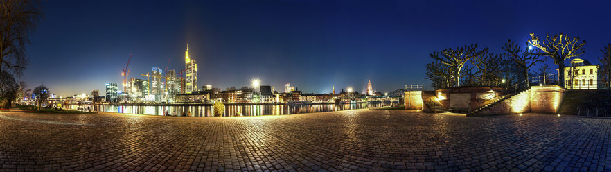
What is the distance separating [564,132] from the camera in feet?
31.4

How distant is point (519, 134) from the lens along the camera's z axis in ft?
29.7

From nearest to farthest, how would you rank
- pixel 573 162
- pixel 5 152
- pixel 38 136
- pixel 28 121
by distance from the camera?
pixel 573 162, pixel 5 152, pixel 38 136, pixel 28 121

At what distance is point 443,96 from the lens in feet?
81.1

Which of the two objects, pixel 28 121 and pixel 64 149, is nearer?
pixel 64 149

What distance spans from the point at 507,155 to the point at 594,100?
23996 millimetres

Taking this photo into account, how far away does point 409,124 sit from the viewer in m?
13.0

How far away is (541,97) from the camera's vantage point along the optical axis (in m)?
19.8

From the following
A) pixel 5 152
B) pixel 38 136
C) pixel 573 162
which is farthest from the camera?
pixel 38 136

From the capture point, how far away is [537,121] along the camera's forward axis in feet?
43.8

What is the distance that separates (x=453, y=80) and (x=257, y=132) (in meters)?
34.7

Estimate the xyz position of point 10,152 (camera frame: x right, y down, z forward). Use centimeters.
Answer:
(-833, 188, 630)

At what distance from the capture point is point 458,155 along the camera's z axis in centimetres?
590

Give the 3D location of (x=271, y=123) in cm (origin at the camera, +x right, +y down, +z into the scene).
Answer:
(-209, 235, 1388)

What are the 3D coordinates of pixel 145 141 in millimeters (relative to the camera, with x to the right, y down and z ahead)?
(-5745, 1998, 8000)

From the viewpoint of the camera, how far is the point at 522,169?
488 centimetres

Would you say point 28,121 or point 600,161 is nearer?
point 600,161

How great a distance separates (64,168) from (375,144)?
801cm

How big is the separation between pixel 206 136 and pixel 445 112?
22647 millimetres

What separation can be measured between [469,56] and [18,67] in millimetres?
45145

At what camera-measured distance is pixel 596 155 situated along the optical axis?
5969 millimetres

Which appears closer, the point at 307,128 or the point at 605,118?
the point at 307,128

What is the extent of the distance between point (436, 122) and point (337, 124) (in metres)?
6.30
